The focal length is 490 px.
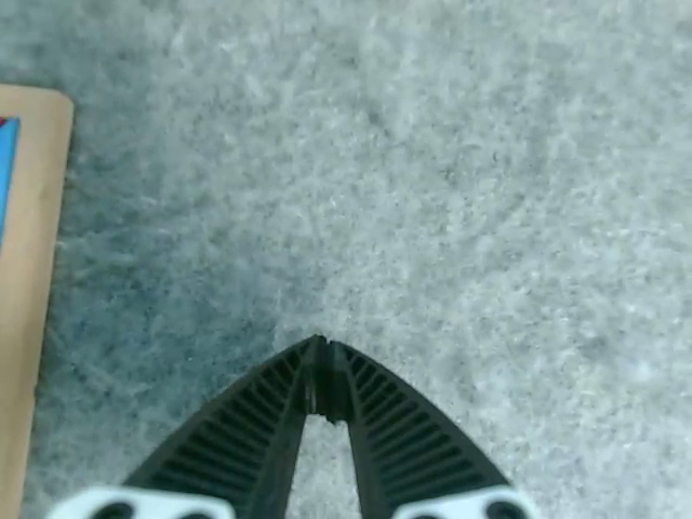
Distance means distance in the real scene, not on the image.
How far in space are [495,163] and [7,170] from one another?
0.444 ft

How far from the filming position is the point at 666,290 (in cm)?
14.0

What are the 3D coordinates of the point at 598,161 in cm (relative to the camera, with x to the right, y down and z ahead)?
(6.9, -2.8, 14.1)

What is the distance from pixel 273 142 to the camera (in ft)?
0.462

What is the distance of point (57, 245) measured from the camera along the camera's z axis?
0.139 metres

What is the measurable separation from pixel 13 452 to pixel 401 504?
11.3 cm

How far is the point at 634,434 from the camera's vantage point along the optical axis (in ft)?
0.449

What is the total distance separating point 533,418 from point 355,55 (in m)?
0.116

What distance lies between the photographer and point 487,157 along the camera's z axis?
0.465 feet

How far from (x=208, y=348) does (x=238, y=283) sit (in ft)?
0.065

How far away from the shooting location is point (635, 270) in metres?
0.140

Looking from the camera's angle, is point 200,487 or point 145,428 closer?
point 200,487

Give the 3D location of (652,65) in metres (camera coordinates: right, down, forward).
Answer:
(0.086, -0.057, 0.143)

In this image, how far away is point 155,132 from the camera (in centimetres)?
14.1

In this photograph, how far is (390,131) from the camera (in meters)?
0.142

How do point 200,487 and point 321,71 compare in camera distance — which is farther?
point 321,71

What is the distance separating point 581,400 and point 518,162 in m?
0.070

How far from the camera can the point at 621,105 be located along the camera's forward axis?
14.2 cm

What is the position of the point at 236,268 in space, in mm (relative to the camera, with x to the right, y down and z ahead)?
(-35, 2, 139)

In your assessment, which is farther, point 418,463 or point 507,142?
point 507,142

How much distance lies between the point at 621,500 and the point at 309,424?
8.9 centimetres
